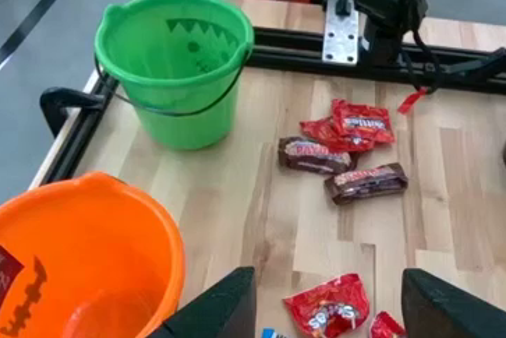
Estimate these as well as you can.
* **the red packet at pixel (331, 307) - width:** 5.1cm
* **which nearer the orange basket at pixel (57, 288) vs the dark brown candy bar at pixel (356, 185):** the orange basket
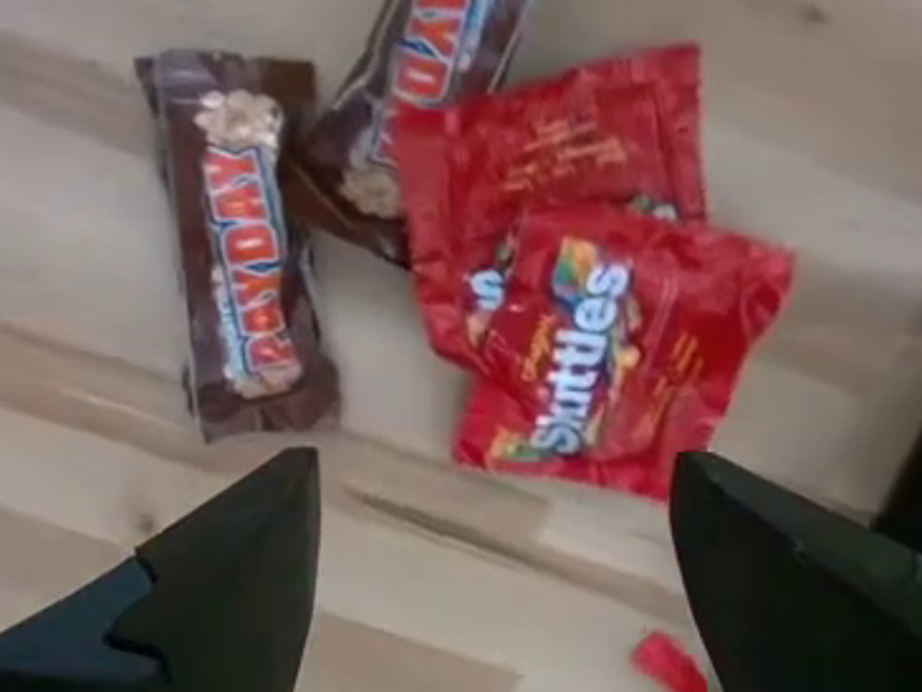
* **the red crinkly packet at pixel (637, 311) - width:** 7.0cm
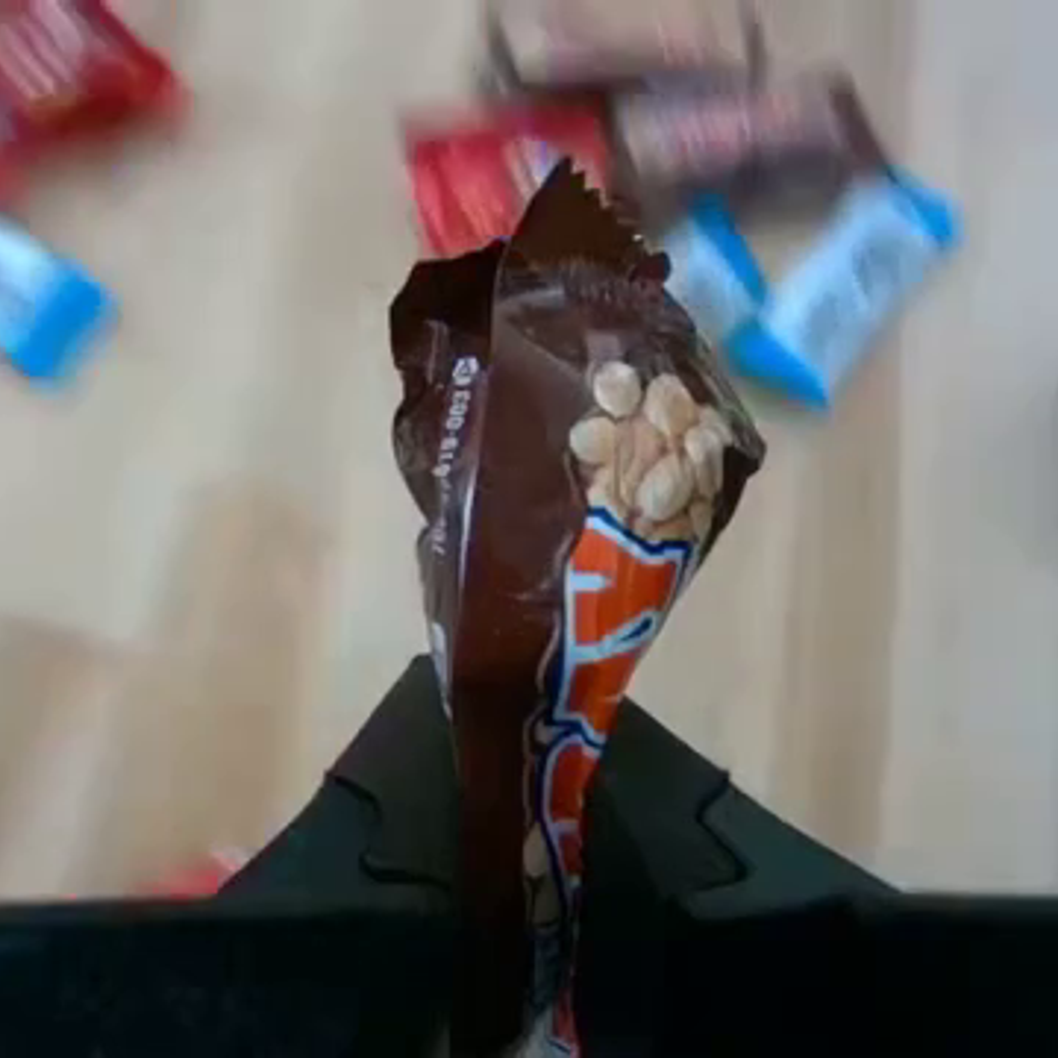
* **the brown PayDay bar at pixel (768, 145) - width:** 3.5cm
